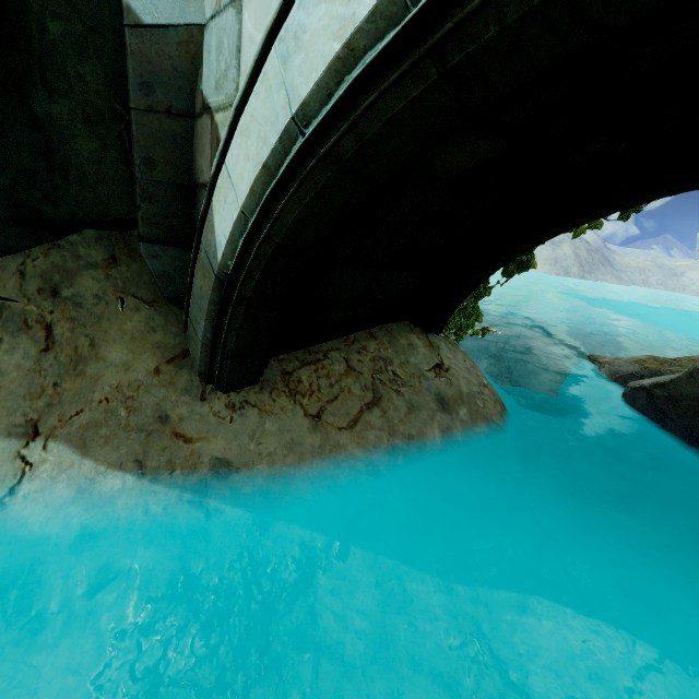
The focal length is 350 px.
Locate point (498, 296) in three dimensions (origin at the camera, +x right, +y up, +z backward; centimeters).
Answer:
(1405, 499, -3294)

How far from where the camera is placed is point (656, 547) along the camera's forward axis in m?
4.11

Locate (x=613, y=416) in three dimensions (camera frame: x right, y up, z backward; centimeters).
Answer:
(556, -142, -737)

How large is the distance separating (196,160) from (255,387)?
2.48 m

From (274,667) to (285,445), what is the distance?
1838 millimetres

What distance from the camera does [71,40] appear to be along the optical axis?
323 cm

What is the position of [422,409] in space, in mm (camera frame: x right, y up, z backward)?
(1007, -826, -4848)

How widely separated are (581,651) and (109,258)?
6243 millimetres

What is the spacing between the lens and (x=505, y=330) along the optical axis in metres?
28.8

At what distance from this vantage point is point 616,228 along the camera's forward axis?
195 feet

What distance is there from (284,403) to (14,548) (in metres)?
2.55

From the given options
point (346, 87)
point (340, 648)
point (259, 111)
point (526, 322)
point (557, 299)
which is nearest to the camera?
point (346, 87)

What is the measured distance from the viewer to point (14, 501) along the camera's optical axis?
3.01 metres

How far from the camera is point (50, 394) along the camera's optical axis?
345 cm

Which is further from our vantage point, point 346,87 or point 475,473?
point 475,473

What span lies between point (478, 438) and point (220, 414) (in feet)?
11.6

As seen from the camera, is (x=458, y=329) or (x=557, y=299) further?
(x=557, y=299)

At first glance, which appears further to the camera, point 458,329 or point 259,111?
point 458,329

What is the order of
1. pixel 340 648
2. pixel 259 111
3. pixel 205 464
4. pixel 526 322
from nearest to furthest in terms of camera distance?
pixel 259 111 < pixel 340 648 < pixel 205 464 < pixel 526 322

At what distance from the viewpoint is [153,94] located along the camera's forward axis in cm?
333

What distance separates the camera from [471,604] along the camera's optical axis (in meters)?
3.43

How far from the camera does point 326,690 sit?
270 cm

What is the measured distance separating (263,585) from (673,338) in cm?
3925
